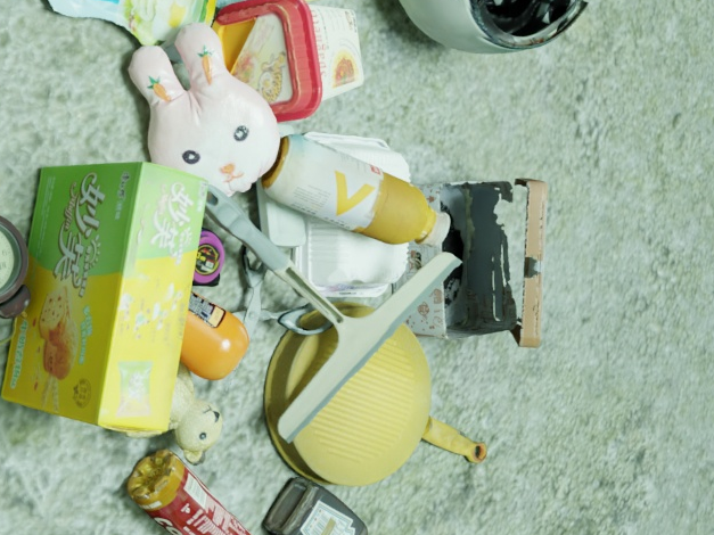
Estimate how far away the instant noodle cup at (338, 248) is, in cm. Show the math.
Edges: (352, 135), (352, 298)
Physical size parallel to the image plane ≈ 17.2 cm
Size in pixels = 298 - 135 = 163 px
Focal length ≈ 1040 px
Depth = focal length × physical size / size in pixels = 1040 × 17.2 / 163 = 109.7 cm
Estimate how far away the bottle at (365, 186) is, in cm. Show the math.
Edges: (274, 162), (447, 235)
Physical size parallel to the image plane ≈ 18.2 cm
Size in pixels = √((447 - 274)² + (235 - 162)²) = 188 px
Depth = focal length × physical size / size in pixels = 1040 × 18.2 / 188 = 100.7 cm
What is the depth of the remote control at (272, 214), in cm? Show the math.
Edges: (279, 124), (294, 248)
Physical size parallel to the image plane ≈ 12.5 cm
Size in pixels = √((294 - 279)² + (248 - 124)²) = 125 px
Depth = focal length × physical size / size in pixels = 1040 × 12.5 / 125 = 104.0 cm
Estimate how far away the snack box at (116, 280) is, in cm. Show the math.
Edges: (128, 161), (84, 423)
Physical size parallel to the image plane ≈ 21.8 cm
Size in pixels = √((128 - 84)² + (423 - 161)²) = 266 px
Depth = focal length × physical size / size in pixels = 1040 × 21.8 / 266 = 85.2 cm
